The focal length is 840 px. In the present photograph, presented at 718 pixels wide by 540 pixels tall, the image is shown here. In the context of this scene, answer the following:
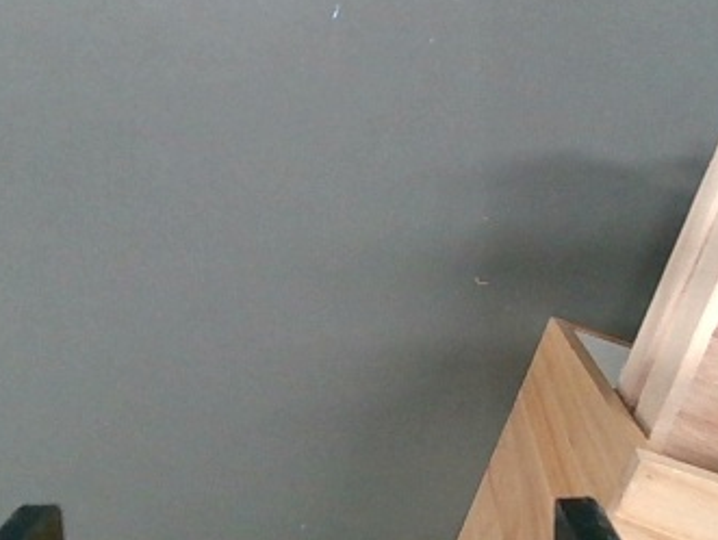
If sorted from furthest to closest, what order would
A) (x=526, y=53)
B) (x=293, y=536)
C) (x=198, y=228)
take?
(x=293, y=536)
(x=198, y=228)
(x=526, y=53)

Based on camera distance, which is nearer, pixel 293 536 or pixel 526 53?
pixel 526 53

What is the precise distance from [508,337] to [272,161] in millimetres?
205

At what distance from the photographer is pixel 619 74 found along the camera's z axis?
54.2cm

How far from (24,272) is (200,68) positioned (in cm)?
19.1

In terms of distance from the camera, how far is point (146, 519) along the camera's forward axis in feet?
2.10

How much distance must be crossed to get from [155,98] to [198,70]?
0.04m

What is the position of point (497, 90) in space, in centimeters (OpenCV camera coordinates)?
(9.1, -11.8, 54.6)

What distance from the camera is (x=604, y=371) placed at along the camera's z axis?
50.3cm

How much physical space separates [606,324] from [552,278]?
0.170 feet

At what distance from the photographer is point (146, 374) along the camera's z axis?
0.61 metres

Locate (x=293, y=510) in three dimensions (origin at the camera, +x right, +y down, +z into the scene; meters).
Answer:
(-0.049, 0.180, 0.636)

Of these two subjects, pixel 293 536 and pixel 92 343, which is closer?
pixel 92 343

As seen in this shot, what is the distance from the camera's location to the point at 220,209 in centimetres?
57.3

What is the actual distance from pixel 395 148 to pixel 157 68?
0.17m

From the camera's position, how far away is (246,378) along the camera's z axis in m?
0.61

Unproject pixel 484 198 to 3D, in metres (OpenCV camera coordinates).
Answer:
(0.085, -0.049, 0.567)

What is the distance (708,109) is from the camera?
1.794 ft

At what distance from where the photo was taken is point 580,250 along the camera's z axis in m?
0.57

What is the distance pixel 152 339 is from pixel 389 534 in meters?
0.23

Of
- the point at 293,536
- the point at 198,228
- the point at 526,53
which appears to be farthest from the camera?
the point at 293,536

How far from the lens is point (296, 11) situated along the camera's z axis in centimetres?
53.6

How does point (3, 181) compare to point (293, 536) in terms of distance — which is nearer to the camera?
point (3, 181)
